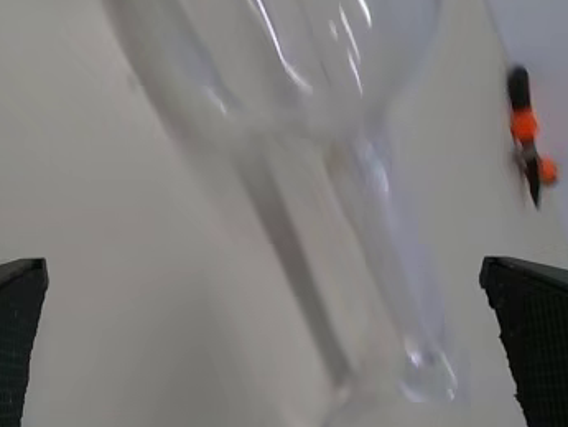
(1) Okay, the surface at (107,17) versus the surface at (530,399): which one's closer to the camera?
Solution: The surface at (530,399)
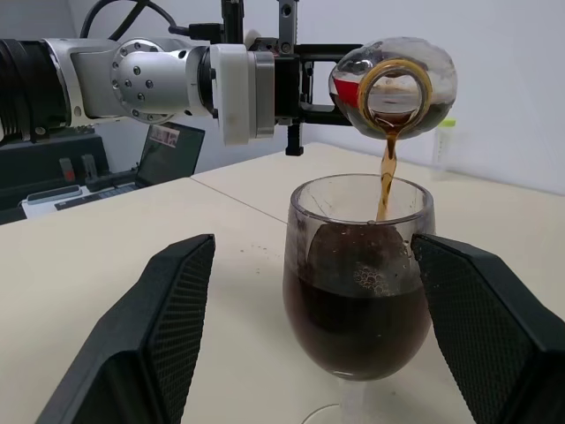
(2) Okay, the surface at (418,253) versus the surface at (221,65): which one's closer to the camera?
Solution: The surface at (418,253)
